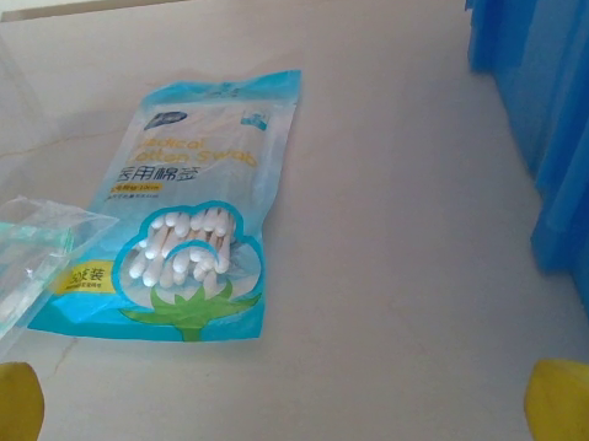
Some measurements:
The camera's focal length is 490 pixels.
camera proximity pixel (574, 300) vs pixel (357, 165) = pixel (574, 300)
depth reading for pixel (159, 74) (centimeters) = 31.0
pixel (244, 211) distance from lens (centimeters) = 20.5
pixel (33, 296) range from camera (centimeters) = 18.0
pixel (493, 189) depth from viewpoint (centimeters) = 21.5
